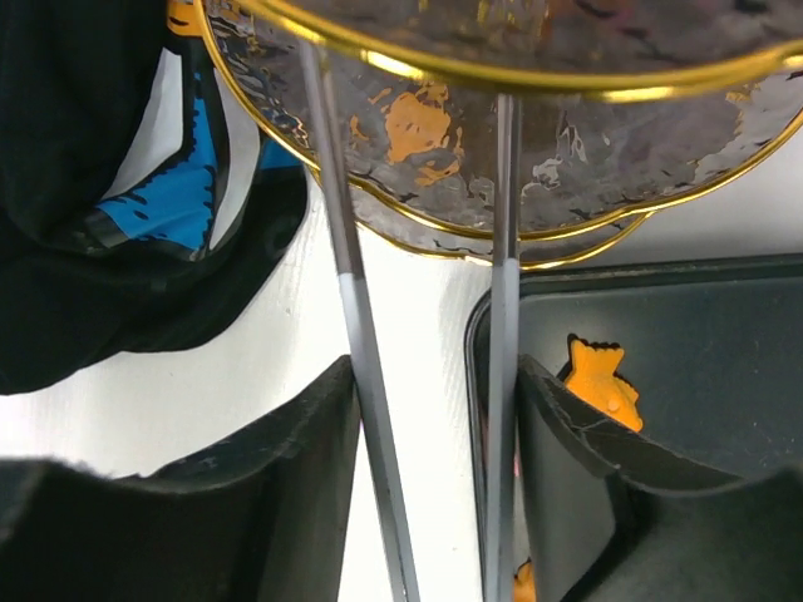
Which way is the black garment at (31, 68), left or right of the gripper jaws?
=> The answer is left.
